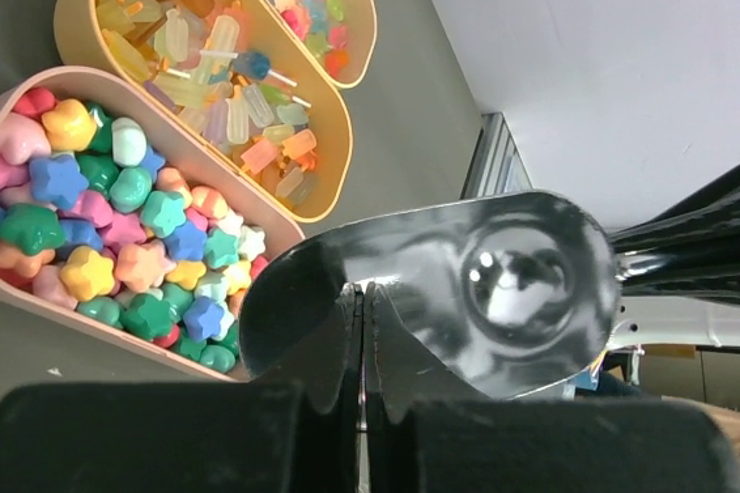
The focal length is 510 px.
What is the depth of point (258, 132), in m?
0.33
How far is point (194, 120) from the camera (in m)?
0.29
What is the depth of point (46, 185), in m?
0.21
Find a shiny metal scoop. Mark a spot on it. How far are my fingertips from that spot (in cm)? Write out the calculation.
Where the fingertips would meet: at (362, 295), depth ≈ 14.9 cm
Shiny metal scoop: at (502, 281), depth ≈ 16.1 cm
Forward = object depth - fingertip depth = 16.1 - 14.9 = 1.2 cm
Right of the fingertips ≈ 4.4 cm
Down from the fingertips ≈ -0.3 cm
Distance = √(forward² + right² + down²) = √(1.2² + 4.4² + (-0.3)²) = 4.6 cm
